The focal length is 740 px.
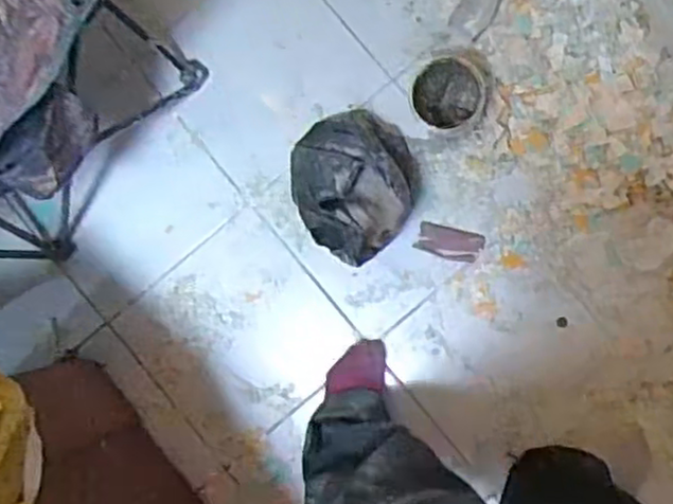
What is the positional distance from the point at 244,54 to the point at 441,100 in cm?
32.6

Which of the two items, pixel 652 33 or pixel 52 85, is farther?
pixel 652 33

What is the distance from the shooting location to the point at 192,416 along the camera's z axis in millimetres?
1184

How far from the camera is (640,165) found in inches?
40.81

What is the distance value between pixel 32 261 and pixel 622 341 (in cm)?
92.0

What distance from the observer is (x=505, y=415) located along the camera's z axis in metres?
1.108

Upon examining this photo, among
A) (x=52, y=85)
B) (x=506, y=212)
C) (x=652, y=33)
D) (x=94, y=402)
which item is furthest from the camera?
(x=94, y=402)

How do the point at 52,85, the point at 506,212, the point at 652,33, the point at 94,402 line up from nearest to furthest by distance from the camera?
the point at 52,85 < the point at 652,33 < the point at 506,212 < the point at 94,402

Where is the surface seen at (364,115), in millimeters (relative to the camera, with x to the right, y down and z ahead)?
(43, -208, 1120)

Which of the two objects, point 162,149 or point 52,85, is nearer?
point 52,85

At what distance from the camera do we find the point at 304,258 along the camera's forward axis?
1166 millimetres

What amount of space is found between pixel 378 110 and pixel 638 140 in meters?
0.395

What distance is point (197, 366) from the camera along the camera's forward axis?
1195mm

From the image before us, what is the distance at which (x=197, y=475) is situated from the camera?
1.169 metres

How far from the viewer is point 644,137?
3.385 ft

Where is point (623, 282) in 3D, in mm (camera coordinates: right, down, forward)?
(440, 47, 1090)

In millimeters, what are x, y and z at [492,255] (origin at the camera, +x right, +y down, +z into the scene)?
(242, 6, 1126)

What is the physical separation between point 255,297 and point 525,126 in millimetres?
498

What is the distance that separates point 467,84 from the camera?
1.091 meters

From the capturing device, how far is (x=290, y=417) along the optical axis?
1187mm

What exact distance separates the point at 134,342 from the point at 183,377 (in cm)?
9.9

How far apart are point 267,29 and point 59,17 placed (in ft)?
1.288
